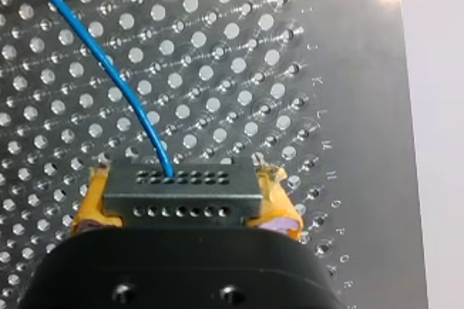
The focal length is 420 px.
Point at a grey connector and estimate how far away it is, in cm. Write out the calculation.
Pixel: (178, 184)
Edges: (103, 192), (261, 192)
Size in the image = 261 - 103 = 158 px
Physical size ≈ 4.3 cm
Distance from the camera = focal length × physical size / size in the image = 420 × 4.3 / 158 = 11.4 cm
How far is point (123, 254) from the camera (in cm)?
8.2
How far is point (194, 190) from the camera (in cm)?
11.7
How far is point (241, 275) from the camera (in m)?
0.077
